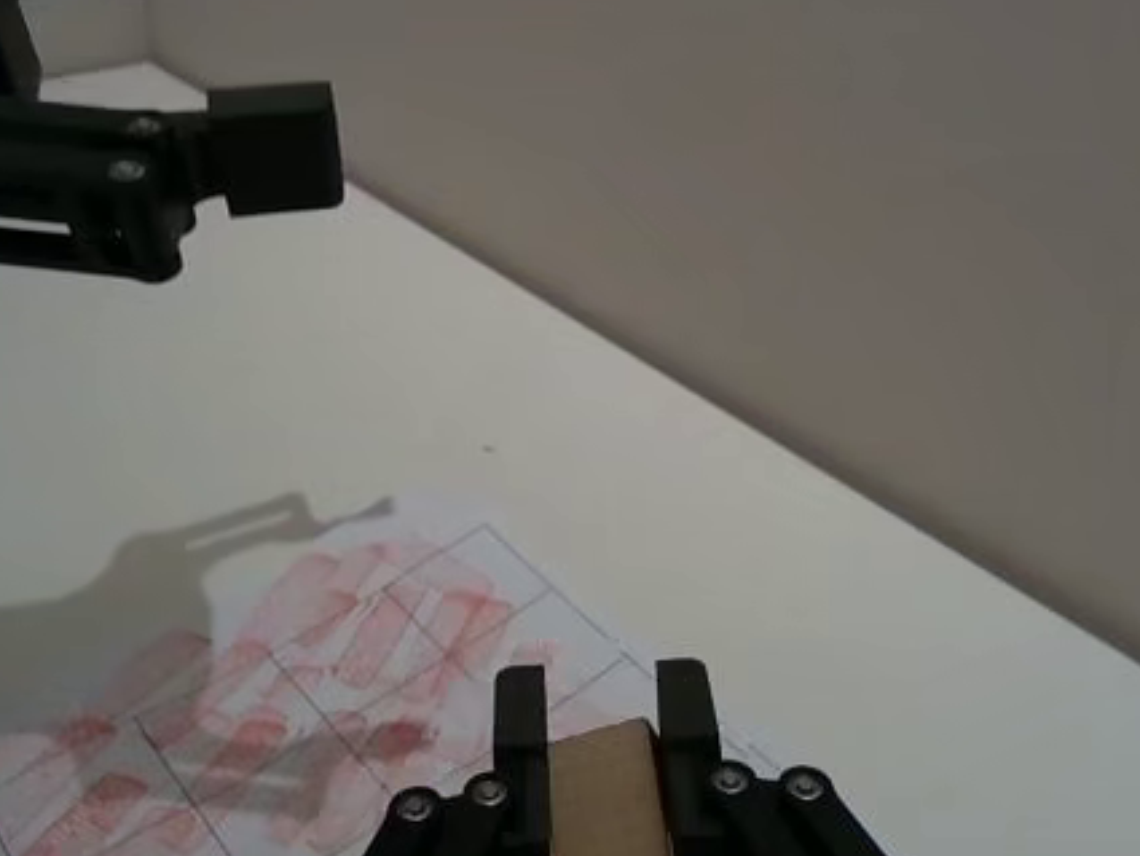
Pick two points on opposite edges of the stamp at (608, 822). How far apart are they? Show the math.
True size ≈ 1.5 cm
Endpoints: (554, 832), (660, 813)
Size in pixels = √((660 - 554)² + (832 - 813)²) = 108 px
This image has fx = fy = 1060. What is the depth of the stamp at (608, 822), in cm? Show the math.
Distance from the camera = focal length · true size / size in pixels = 1060 · 1.5 / 108 = 14.7 cm
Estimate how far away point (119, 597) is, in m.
0.321
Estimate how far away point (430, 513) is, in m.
0.352
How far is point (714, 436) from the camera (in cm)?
39.4
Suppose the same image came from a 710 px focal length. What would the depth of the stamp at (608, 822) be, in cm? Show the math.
Distance from the camera = focal length · true size / size in pixels = 710 · 1.5 / 108 = 9.9 cm
